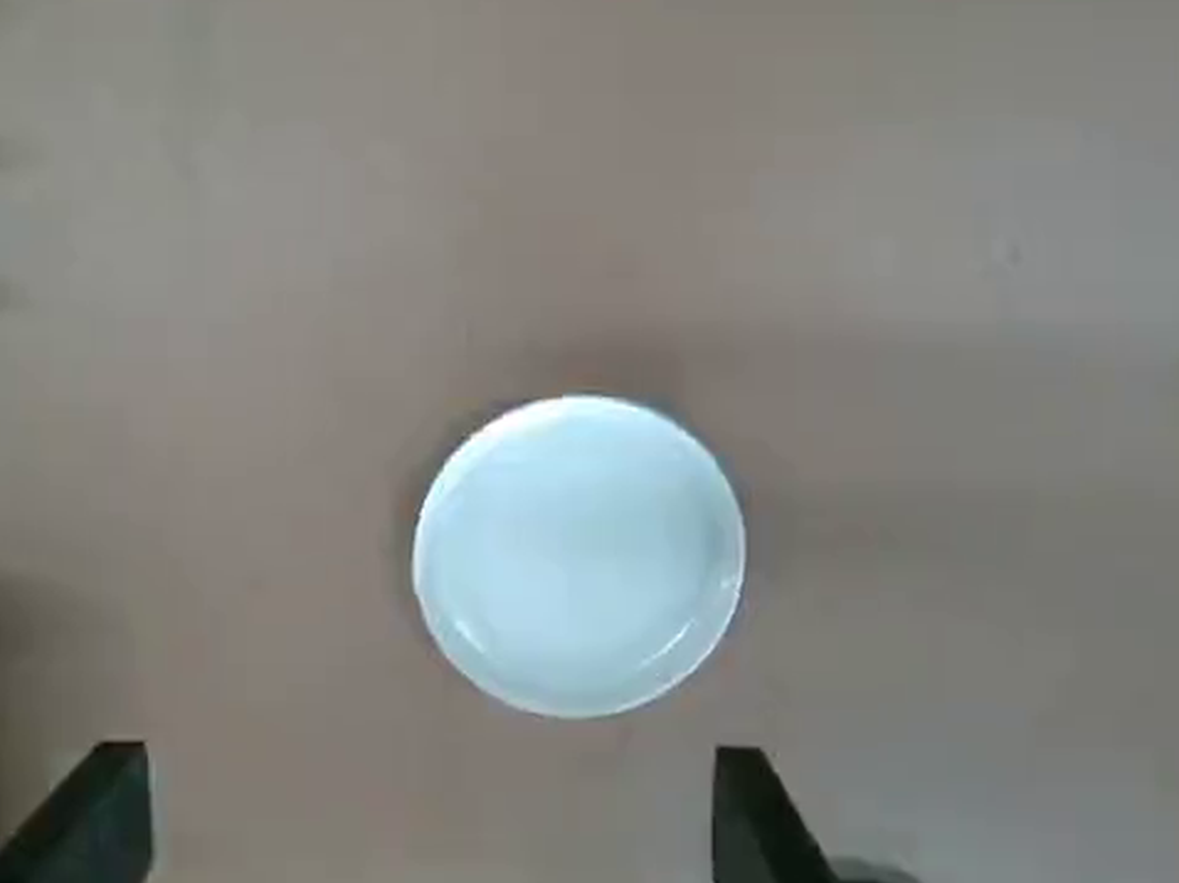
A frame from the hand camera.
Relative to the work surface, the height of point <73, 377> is 0 mm.
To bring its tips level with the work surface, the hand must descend 386 mm.
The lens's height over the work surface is 530 mm.
